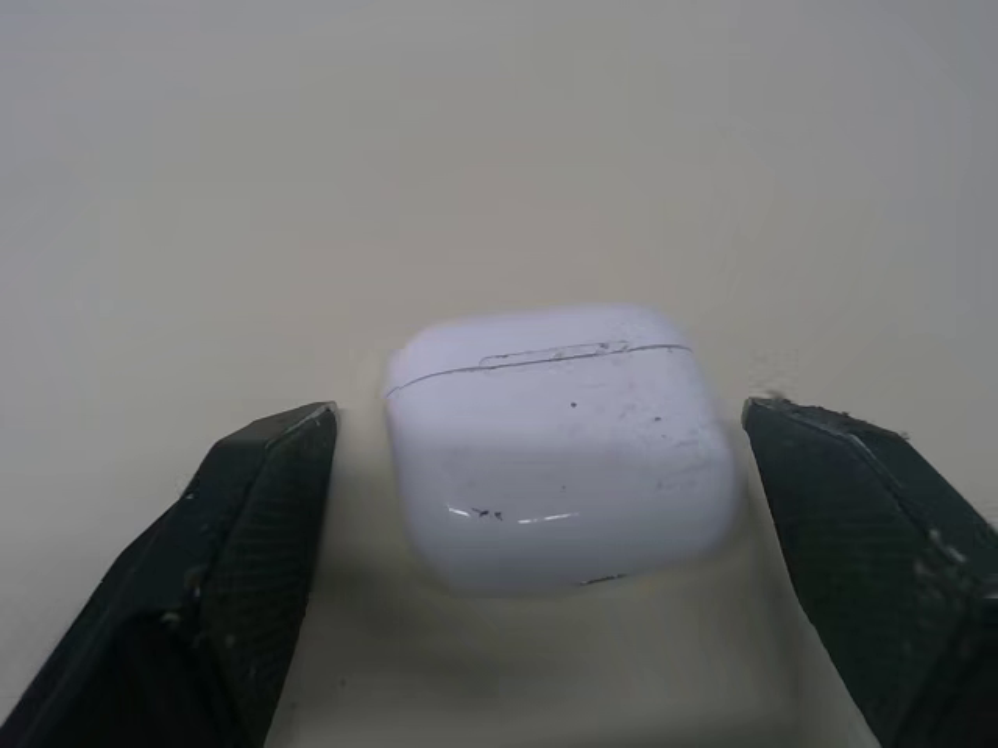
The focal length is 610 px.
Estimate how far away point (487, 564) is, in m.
0.081
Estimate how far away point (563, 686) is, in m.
0.086
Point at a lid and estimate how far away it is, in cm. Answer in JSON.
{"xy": [555, 334], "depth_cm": 9.5}
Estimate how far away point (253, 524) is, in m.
0.066
